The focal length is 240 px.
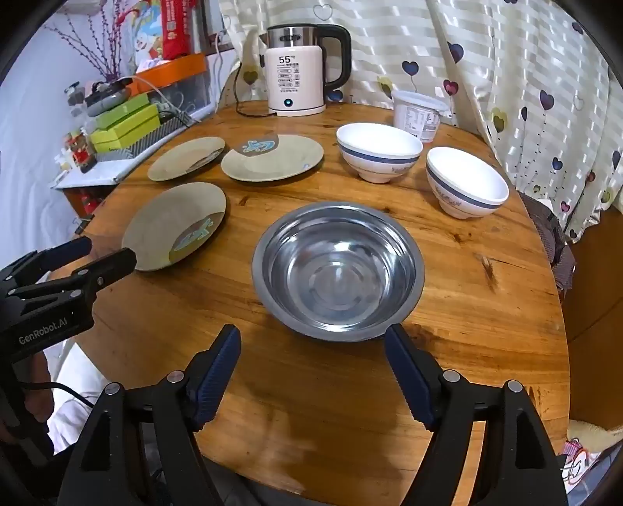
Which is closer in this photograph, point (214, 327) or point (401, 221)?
point (214, 327)

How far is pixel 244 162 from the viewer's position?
1.062ft

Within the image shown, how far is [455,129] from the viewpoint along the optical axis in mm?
483

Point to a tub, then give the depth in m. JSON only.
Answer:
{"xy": [416, 113], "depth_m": 0.340}

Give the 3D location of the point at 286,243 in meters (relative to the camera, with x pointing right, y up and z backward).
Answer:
(-0.021, 0.017, -0.198)

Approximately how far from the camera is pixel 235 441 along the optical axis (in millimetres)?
128

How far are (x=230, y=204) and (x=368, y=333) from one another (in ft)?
0.746

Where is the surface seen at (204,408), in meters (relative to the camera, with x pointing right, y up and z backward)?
(-0.036, -0.049, -0.064)

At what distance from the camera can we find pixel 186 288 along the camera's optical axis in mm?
208

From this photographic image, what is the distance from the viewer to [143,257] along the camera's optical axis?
223 millimetres

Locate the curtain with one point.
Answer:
[506,58]

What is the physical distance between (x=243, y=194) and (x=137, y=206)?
19.0 centimetres

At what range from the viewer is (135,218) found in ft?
0.850

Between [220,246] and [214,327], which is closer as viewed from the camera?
[214,327]

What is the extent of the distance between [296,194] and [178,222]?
0.497 ft

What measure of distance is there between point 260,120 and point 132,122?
36.0 centimetres

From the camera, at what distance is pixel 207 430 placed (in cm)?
13.1

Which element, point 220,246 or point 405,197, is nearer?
point 220,246

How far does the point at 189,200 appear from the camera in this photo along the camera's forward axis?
281 millimetres
